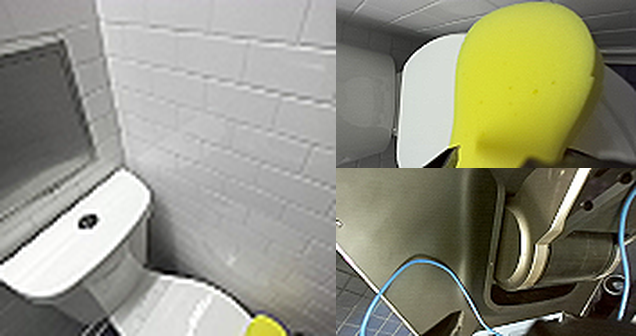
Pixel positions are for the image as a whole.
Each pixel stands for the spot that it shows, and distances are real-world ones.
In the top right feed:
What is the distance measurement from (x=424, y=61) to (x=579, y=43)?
0.988 feet

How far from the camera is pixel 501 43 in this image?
119 millimetres

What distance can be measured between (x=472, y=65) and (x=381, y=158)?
0.780m

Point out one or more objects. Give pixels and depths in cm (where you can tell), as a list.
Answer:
- lid (426, 102)
- sponge (527, 81): 10.3 cm

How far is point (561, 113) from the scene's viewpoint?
0.090 metres

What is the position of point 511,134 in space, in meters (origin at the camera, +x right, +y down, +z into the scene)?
(0.021, 0.034, 0.106)

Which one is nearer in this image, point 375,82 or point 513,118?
point 513,118

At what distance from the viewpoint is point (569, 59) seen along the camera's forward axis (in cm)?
8.9

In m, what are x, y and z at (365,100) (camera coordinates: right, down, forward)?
(-0.310, 0.042, 0.413)

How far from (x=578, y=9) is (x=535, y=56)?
18.8 cm

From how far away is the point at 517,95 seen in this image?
0.106 m

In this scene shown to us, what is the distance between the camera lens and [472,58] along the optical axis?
0.447 ft

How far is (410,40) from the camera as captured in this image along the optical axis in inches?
24.99

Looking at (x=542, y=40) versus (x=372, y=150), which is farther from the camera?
(x=372, y=150)

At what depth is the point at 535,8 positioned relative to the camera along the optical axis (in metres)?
0.106

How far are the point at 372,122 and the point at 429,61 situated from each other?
0.891 ft

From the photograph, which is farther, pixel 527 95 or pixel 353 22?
pixel 353 22

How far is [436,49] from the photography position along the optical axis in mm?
306
